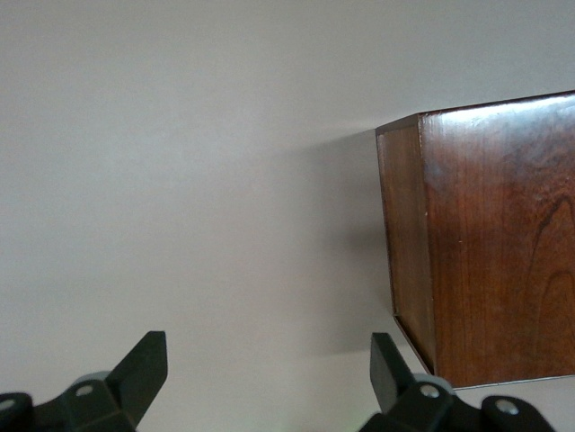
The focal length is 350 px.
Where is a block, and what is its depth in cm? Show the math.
Location: (478, 177)
Edge pixels: (474, 105), (502, 382)
Size in the image = sqrt((502 - 474)**2 + (382 - 105)**2) = 278 px
Physical size ~ 33.9 cm
Distance = focal length * physical size / size in the image = 350 * 33.9 / 278 = 42.7 cm
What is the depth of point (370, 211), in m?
0.61
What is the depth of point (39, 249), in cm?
63.5
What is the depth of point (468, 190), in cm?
39.4
